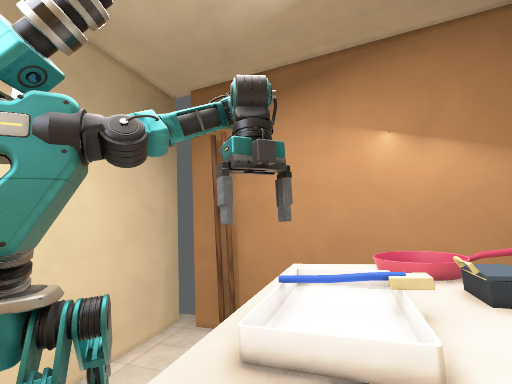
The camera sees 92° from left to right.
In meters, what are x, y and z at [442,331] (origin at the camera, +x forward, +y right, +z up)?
(0.396, 0.296, -0.221)

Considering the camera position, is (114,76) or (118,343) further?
(114,76)

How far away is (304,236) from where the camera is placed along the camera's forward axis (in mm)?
1981

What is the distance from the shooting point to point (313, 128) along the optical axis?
6.681 feet

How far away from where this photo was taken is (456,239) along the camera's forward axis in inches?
64.34

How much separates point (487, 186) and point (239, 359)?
198.3cm

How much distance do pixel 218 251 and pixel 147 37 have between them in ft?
5.606

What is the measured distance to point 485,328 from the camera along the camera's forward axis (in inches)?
15.69

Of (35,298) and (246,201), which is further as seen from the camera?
(246,201)

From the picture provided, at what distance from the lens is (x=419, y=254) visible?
90.6 centimetres

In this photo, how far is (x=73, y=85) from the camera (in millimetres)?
1648

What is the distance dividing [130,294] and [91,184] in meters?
0.879

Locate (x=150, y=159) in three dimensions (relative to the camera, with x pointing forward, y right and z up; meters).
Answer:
(2.240, -0.948, 0.292)

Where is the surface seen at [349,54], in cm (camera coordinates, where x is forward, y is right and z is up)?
(199.0, 74.6, 109.7)

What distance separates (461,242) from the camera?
162.3cm

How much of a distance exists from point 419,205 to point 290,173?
168.8 cm

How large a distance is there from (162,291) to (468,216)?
2.414 metres

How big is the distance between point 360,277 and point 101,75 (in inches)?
85.74

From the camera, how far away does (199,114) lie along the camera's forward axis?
0.624 meters

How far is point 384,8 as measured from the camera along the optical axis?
5.360 ft

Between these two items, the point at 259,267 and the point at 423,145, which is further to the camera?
the point at 259,267
